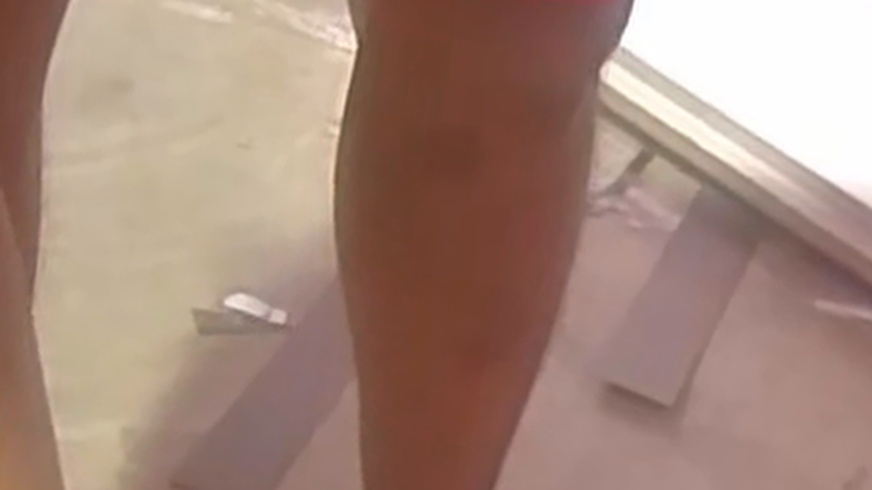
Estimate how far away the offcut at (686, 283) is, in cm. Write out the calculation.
Edges: (731, 198), (634, 394)
Physical span ≈ 17.4 cm
Span in pixels = √((731 - 634)² + (394 - 198)²) = 219 px
Focal length ≈ 1470 px
Depth = focal length × physical span / span in pixels = 1470 × 17.4 / 219 = 116.8 cm
